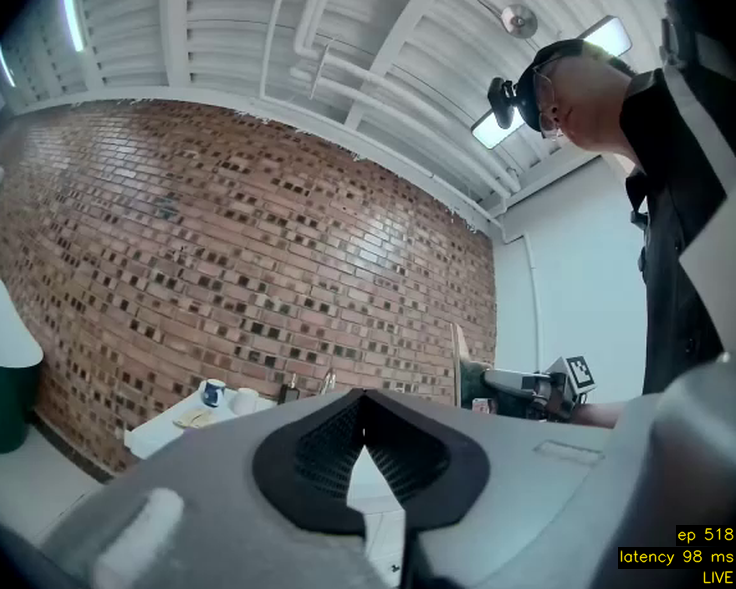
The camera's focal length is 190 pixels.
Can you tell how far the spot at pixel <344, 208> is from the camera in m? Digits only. 1.103
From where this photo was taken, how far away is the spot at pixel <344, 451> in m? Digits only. 0.083
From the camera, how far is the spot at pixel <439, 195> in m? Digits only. 1.558
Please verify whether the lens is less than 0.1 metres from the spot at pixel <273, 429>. yes
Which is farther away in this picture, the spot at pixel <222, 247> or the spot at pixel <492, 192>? spot at pixel <492, 192>
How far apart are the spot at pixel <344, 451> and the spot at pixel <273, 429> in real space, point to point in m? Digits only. 0.043
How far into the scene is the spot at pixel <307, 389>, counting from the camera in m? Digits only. 0.811
